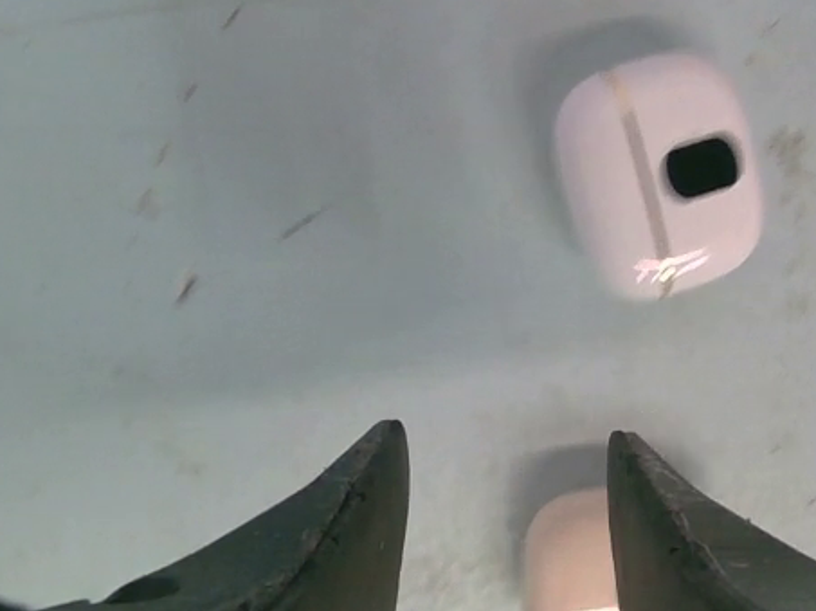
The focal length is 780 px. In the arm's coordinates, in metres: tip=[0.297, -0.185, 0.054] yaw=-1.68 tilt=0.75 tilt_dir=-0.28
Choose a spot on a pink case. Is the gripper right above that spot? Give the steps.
Pink case: pixel (570, 572)
Where the gripper would land: (472, 399)
Gap right in the picture ~ 0.020 m
Gap up in the picture ~ -0.039 m
Picture right, in the arm's axes = (cos(yaw), sin(yaw)) = (cos(-1.68), sin(-1.68)) = (-0.109, -0.994)
Picture up, in the arm's axes = (-sin(yaw), cos(yaw)) = (0.994, -0.109)
Move = gap right * picture right + gap up * picture up = 0.020 * (-0.109, -0.994) + (-0.039) * (0.994, -0.109) = (-0.041, -0.016) m
Target = tip + move = (0.297, -0.185) + (-0.041, -0.016) = (0.256, -0.201) m
Distance to move = sqrt((-0.041)**2 + (-0.016)**2) = 0.044 m
Lined up (within 0.02 m)? 0.044 >= 0.02, so no
